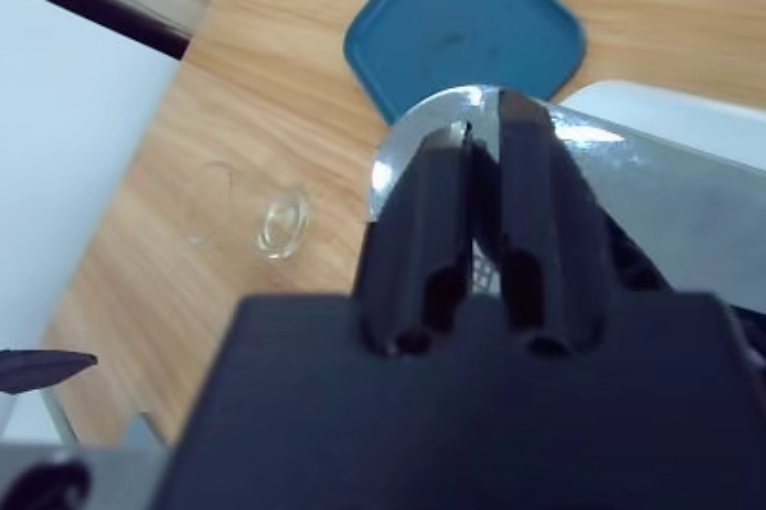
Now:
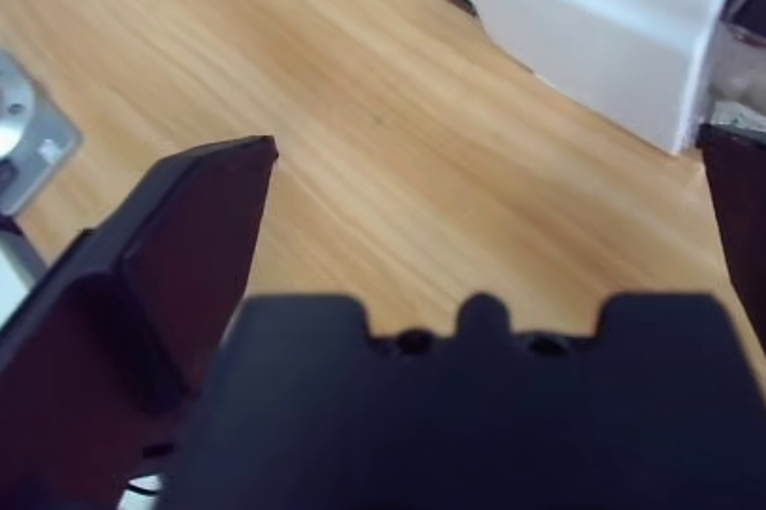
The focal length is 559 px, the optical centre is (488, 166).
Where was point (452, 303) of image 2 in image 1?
out of view
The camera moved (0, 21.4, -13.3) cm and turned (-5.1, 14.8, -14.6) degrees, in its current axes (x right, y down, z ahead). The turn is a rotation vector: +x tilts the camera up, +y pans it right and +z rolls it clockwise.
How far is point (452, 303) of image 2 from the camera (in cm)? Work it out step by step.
Same point in image 1: out of view, so can't triangulate
Depth by eye: about 38.9 cm
